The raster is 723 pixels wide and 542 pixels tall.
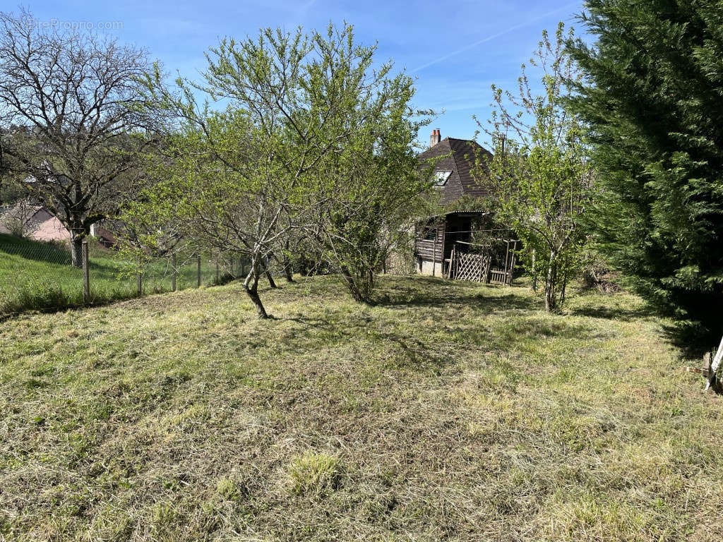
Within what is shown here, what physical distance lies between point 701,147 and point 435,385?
399 cm

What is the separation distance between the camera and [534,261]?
862 centimetres

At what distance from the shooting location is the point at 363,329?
21.4ft

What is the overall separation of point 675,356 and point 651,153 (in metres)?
2.76

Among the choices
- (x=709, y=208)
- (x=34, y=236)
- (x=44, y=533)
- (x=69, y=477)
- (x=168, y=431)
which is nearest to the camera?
(x=44, y=533)

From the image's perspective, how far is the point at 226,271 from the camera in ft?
38.2

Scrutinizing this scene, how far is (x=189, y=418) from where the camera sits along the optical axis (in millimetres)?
3592

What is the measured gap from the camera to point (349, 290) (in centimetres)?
938

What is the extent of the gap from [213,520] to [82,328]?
5270 millimetres

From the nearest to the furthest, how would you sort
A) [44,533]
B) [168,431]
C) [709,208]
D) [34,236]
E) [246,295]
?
[44,533] < [168,431] < [709,208] < [246,295] < [34,236]

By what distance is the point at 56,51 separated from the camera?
1326cm

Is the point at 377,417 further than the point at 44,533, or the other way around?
the point at 377,417

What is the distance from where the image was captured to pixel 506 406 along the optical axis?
3906mm

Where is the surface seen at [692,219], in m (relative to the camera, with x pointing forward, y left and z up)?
(4.14, -3.54, 0.55)

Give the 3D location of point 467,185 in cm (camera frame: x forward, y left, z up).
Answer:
(1758, -484, 387)

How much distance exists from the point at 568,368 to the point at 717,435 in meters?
1.74

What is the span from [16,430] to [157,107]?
4.77 meters

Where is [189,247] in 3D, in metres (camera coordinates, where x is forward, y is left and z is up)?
(7.46, 3.32, 0.46)

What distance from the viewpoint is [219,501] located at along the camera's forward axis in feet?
8.56

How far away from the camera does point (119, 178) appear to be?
15.5 metres

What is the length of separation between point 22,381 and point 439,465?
4.46 meters

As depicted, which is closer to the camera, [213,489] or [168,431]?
[213,489]
